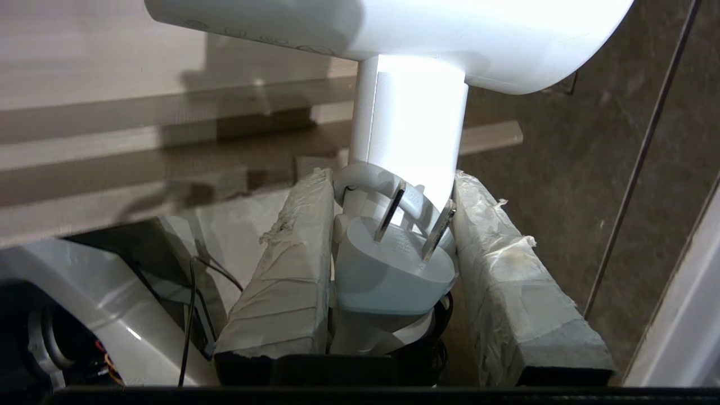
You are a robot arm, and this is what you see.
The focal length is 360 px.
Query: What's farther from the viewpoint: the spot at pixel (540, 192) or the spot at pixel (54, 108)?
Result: The spot at pixel (540, 192).
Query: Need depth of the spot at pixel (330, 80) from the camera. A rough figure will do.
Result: 415 mm.
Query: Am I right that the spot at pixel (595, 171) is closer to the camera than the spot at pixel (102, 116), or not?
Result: No.
